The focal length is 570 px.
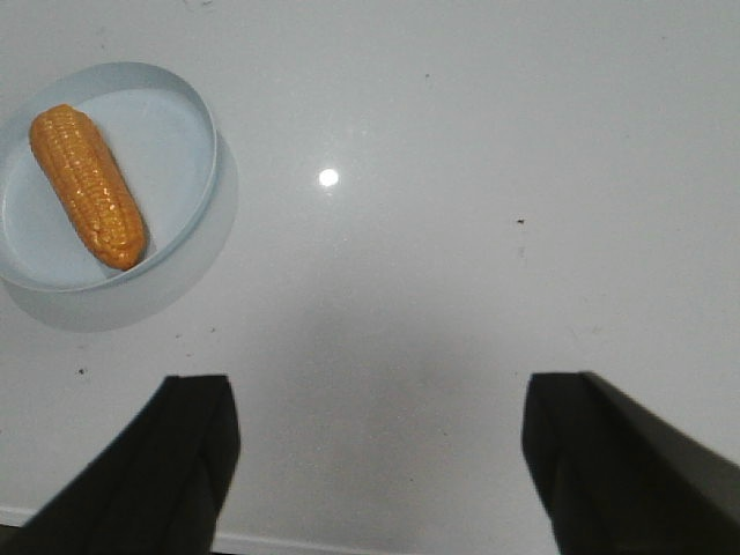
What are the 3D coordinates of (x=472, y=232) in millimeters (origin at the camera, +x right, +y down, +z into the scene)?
(67, -20, 360)

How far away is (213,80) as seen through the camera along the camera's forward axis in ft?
1.44

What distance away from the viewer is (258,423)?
33.7 centimetres

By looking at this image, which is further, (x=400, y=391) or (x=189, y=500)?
(x=400, y=391)

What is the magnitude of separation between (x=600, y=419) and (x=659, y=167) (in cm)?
31.3

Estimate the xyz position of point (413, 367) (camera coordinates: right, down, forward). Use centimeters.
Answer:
(2.8, 6.1, 33.6)

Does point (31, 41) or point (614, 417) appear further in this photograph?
point (31, 41)

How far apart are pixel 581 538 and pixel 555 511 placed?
0.035 feet

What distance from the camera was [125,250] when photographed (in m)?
0.37

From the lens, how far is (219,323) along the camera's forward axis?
1.195ft

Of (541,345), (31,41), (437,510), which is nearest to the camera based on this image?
(437,510)

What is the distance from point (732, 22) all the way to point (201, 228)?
1.271 feet

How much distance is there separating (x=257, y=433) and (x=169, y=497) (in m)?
0.27

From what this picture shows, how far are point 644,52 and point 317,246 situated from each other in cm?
25.8

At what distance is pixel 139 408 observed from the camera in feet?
1.15

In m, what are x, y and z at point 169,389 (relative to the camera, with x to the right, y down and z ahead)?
(-0.036, 0.023, 0.103)

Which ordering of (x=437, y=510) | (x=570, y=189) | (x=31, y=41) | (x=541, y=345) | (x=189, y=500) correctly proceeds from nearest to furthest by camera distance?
(x=189, y=500)
(x=437, y=510)
(x=541, y=345)
(x=570, y=189)
(x=31, y=41)

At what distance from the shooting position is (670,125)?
0.37m

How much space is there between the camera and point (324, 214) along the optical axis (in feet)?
1.25

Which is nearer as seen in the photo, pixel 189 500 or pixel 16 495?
pixel 189 500

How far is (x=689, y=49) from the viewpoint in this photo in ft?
1.26

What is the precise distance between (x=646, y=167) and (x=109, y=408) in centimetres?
36.6

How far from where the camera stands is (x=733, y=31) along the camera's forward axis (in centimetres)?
38.5
